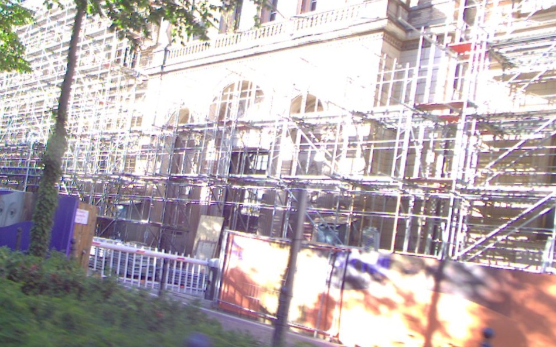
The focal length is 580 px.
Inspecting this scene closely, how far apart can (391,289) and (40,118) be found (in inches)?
1291

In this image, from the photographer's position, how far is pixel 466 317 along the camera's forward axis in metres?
10.9

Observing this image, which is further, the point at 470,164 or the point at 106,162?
the point at 106,162

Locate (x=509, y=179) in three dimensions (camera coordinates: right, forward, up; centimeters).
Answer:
(696, 1870, -23)

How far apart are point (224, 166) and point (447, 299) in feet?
41.4

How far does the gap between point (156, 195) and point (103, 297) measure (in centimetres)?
2153

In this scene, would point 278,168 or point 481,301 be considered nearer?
point 481,301

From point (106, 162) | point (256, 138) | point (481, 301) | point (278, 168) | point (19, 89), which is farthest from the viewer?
point (19, 89)

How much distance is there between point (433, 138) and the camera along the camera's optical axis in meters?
19.9

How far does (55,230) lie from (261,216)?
453 inches

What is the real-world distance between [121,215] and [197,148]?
22.9 ft

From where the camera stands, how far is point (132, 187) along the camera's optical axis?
3177 cm

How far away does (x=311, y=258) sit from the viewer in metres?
13.6

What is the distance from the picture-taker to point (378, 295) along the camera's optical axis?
39.9 feet

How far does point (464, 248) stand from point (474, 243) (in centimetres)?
201

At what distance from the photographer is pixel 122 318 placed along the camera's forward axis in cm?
568

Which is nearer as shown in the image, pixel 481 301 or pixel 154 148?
pixel 481 301

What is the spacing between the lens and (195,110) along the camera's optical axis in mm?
26412

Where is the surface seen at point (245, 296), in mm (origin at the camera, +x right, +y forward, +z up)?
(-838, 14614, -3031)

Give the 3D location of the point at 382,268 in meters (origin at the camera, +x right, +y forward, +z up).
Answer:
(2.13, 12.22, -1.92)

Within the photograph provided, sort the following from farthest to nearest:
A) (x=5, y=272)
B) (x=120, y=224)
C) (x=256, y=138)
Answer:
(x=120, y=224)
(x=256, y=138)
(x=5, y=272)

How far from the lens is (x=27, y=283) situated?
635 centimetres

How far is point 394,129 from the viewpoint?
1994 centimetres
